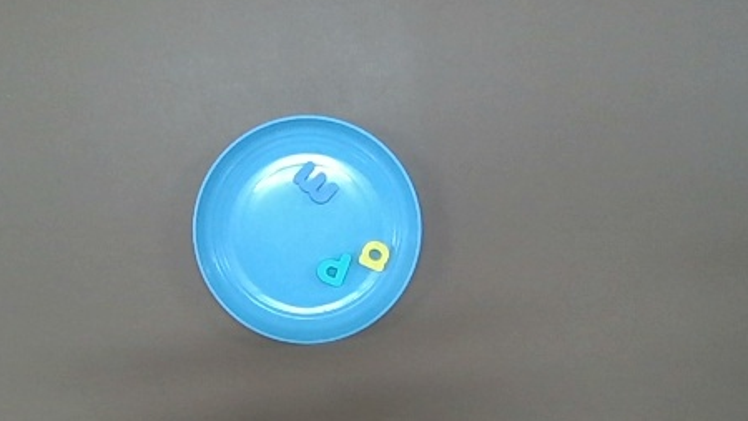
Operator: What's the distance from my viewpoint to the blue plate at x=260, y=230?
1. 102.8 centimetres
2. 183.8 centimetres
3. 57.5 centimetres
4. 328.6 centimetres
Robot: 3
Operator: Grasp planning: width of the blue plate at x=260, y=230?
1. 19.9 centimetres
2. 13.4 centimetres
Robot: 1
